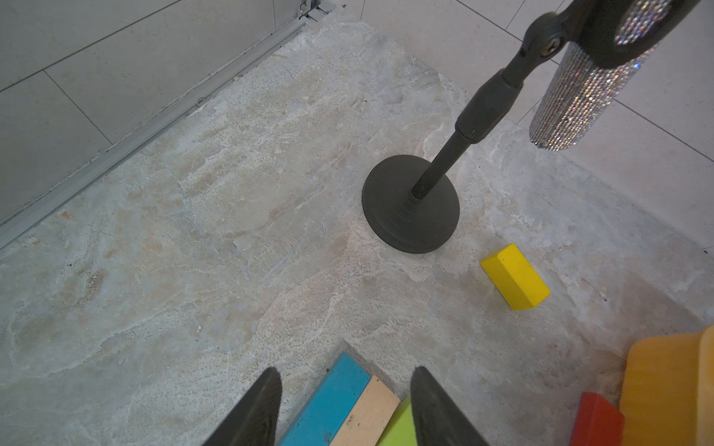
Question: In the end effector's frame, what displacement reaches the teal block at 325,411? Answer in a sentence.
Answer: 1.6 centimetres left, 11.0 centimetres down and 5.0 centimetres forward to get there.

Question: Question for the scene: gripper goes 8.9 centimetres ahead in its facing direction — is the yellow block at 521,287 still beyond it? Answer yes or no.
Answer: yes

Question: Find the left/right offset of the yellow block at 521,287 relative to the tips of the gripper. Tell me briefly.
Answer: About 16.9 centimetres right.

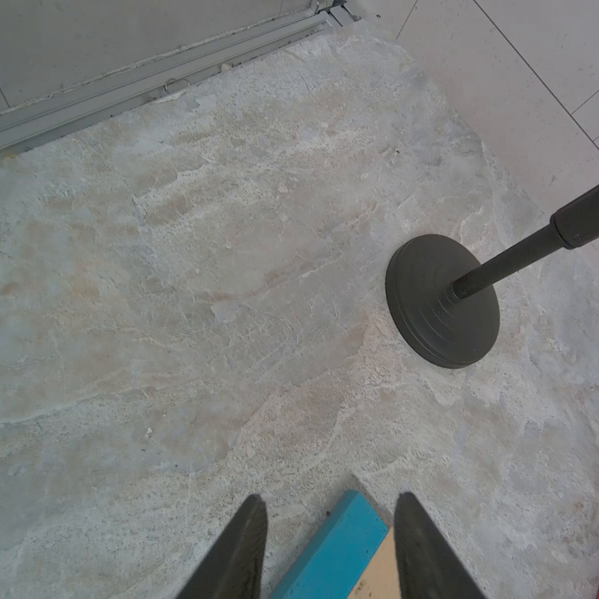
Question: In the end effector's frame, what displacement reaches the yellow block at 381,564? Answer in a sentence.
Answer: 2.8 centimetres right, 12.0 centimetres down and 4.9 centimetres forward to get there.

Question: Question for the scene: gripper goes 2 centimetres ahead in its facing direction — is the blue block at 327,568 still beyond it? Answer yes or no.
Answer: yes

